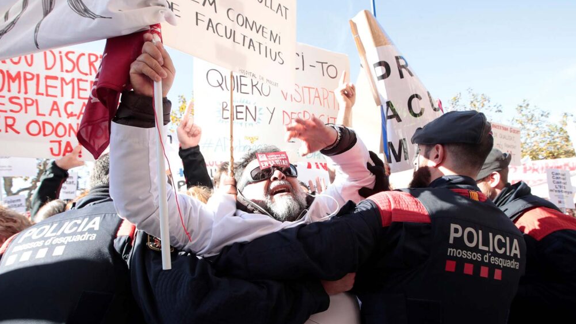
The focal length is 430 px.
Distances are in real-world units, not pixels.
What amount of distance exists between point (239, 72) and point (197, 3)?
1.99ft

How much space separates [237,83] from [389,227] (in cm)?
296

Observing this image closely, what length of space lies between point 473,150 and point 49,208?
317cm

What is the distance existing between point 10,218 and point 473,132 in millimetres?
2886

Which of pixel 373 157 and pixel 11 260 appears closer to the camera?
pixel 11 260

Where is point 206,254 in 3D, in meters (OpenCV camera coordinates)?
(-0.35, 0.39, 1.85)

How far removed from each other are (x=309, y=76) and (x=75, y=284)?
372 cm

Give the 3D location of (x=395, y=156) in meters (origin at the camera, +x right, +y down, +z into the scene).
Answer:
(0.88, -0.05, 3.50)

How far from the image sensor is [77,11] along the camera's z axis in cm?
170

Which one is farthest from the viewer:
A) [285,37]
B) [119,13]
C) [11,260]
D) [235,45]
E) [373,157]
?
[285,37]

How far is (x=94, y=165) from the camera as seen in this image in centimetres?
243

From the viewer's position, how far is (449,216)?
181cm

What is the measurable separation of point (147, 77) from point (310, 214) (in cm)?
123

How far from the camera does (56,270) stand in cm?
188

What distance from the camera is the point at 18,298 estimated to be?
190 cm

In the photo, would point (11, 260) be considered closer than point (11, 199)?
Yes

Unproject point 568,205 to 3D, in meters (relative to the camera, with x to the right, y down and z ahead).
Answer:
(5.46, 0.85, 8.29)

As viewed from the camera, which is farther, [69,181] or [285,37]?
[69,181]

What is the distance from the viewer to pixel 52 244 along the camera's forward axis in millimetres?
1984

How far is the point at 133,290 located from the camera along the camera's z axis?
178 cm

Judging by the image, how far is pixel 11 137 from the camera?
3836 millimetres

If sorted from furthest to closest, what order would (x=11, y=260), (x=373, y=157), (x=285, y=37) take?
(x=285, y=37) > (x=373, y=157) > (x=11, y=260)

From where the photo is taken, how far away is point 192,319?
151 cm
